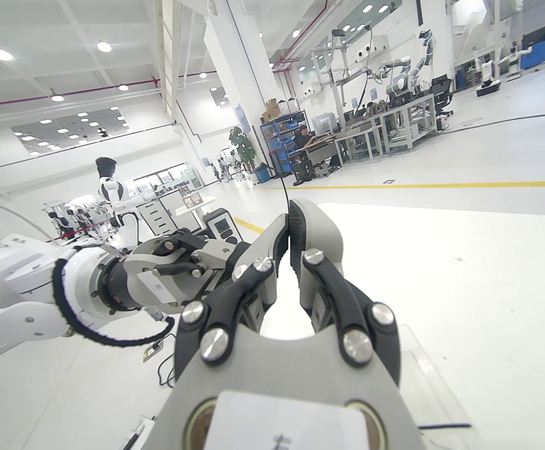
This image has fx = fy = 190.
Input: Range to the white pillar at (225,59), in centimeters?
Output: 401.2
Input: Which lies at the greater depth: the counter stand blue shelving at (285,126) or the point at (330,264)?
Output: counter stand blue shelving at (285,126)
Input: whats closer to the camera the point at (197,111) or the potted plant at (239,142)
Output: potted plant at (239,142)
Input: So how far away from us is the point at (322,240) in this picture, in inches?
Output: 3.8
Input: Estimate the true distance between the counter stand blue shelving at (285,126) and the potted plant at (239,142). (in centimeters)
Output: 144.0
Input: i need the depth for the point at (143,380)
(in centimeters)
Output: 111.8
